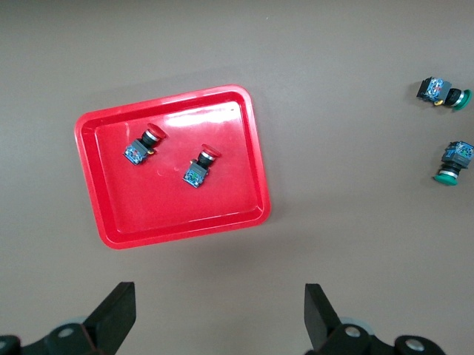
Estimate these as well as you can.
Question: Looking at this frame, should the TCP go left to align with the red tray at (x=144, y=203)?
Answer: yep

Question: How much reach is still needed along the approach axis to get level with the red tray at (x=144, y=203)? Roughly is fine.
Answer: 40cm

